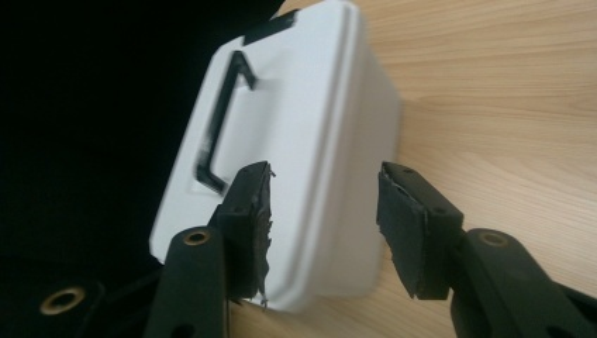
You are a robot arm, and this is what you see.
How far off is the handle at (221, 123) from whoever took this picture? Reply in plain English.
The handle at (221, 123) is at a depth of 22.0 cm.
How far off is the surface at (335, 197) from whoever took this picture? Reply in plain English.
The surface at (335, 197) is at a depth of 20.4 cm.
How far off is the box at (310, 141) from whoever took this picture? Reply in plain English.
The box at (310, 141) is at a depth of 20.8 cm.
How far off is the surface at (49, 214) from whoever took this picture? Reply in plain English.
The surface at (49, 214) is at a depth of 90.9 cm.
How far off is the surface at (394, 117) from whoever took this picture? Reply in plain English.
The surface at (394, 117) is at a depth of 31.8 cm.
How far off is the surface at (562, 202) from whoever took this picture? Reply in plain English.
The surface at (562, 202) is at a depth of 22.5 cm.
